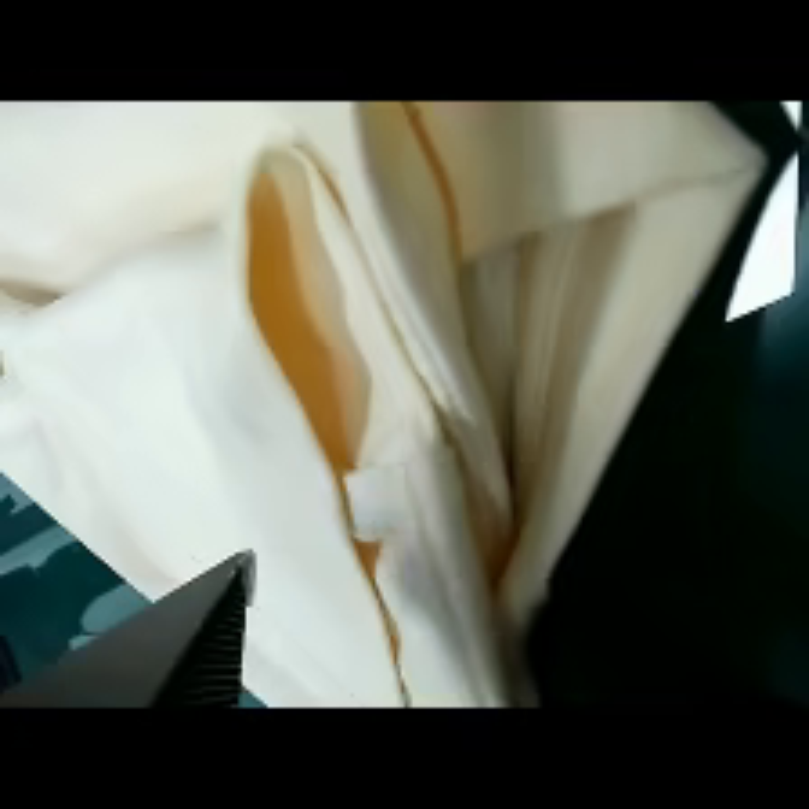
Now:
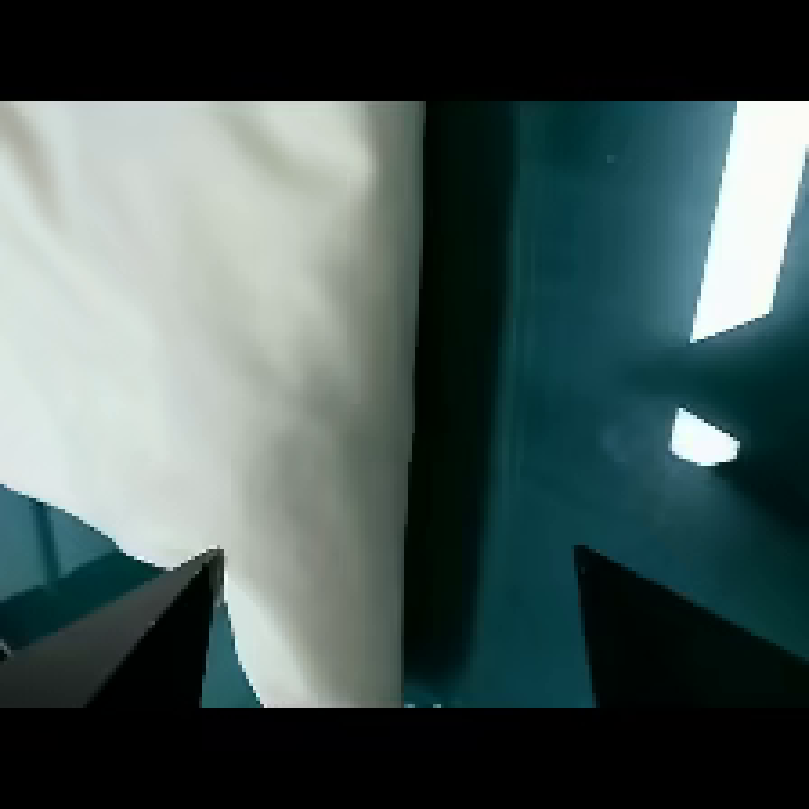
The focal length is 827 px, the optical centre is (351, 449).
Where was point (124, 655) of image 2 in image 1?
on the gripper
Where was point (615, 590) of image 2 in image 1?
on the gripper
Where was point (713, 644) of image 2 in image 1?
on the gripper
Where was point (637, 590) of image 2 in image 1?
on the gripper
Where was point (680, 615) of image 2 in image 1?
on the gripper
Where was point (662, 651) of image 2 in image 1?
on the gripper
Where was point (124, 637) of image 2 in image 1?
on the gripper
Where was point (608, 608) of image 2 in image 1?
on the gripper
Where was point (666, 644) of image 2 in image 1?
on the gripper
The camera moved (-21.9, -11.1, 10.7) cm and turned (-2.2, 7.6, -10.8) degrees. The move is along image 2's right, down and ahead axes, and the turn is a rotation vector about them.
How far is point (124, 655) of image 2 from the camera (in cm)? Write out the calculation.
Same point in image 1: it moves with the camera, so can't triangulate
Depth by eye ≈ 12.2 cm
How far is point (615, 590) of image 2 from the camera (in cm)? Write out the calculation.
Same point in image 1: it moves with the camera, so can't triangulate
Depth by eye ≈ 14.4 cm
